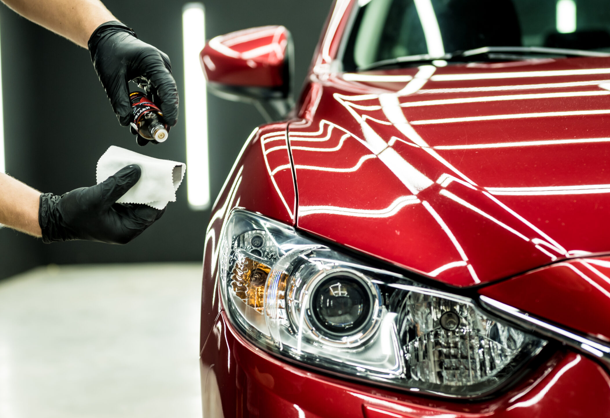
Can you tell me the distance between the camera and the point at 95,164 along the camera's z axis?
4939 mm

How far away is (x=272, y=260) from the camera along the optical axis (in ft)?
2.45

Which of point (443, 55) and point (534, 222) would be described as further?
point (443, 55)

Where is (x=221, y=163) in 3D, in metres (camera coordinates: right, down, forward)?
(-0.62, -0.34, 4.81)

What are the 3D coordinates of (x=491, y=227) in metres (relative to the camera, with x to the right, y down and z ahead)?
(0.19, 0.02, 0.68)

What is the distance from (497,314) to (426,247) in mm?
96

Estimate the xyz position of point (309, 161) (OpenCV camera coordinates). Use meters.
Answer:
(0.01, -0.06, 0.83)

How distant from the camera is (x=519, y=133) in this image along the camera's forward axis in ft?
2.73

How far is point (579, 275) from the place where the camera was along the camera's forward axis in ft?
2.08

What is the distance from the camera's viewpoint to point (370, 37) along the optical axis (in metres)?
1.53

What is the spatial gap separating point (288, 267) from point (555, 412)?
30 centimetres

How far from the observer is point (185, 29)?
15.3 ft

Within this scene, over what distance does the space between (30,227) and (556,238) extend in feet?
2.79

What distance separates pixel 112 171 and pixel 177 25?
3871mm

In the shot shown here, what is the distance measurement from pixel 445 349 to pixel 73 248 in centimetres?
436

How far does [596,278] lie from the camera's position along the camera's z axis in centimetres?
63

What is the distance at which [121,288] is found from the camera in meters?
3.92

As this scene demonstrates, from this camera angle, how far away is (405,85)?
3.77ft

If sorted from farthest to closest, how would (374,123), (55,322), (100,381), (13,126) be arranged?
(13,126)
(55,322)
(100,381)
(374,123)

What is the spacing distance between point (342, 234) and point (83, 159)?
4315 millimetres

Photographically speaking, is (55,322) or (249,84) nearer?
(249,84)

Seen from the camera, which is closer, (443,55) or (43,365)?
(443,55)

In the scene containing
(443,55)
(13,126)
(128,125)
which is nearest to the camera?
(128,125)
